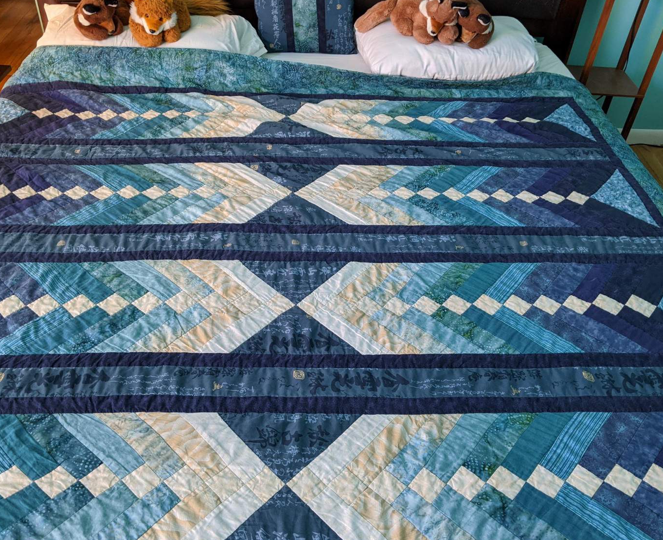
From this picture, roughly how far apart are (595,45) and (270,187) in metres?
1.65

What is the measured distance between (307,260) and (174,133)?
75cm

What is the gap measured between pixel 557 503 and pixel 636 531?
0.43 ft

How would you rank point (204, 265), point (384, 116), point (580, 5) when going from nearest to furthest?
point (204, 265) → point (384, 116) → point (580, 5)

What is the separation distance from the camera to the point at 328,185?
1770 mm

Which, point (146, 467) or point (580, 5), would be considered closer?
point (146, 467)

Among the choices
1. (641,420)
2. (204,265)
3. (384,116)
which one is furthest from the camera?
(384,116)

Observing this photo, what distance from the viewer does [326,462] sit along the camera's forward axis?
3.60 ft

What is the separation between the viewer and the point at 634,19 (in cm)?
278

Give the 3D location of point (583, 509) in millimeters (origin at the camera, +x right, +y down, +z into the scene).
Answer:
(441, 419, 1059)

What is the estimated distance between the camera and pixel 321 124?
2026 mm

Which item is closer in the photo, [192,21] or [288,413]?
[288,413]

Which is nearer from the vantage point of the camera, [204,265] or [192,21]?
[204,265]

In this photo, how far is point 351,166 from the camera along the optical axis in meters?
1.86

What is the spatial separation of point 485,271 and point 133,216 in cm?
94

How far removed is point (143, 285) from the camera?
1.43 m

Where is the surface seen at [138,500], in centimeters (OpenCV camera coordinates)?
(-33, 40, 103)

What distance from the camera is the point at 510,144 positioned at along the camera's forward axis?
1982mm

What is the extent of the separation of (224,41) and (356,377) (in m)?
1.61

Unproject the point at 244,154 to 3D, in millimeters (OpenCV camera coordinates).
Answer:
(-268, -357, 1877)

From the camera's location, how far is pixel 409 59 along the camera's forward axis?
7.46ft

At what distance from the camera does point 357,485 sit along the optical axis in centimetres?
107

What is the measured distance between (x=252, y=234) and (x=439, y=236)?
1.63ft
